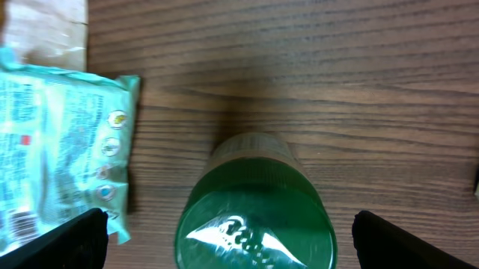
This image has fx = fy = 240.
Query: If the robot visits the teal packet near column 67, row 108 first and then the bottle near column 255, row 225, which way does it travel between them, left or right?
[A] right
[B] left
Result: [A]
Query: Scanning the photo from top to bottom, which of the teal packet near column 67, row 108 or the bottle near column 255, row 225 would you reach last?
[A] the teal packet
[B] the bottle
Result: [B]
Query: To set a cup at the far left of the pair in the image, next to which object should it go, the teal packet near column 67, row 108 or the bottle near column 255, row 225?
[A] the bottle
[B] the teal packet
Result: [B]
